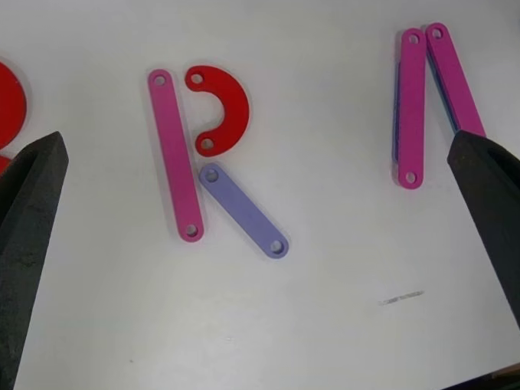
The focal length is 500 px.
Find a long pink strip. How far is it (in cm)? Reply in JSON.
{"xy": [408, 155], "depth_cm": 38.2}
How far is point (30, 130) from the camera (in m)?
0.352
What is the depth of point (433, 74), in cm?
40.7
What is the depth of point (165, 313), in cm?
34.9
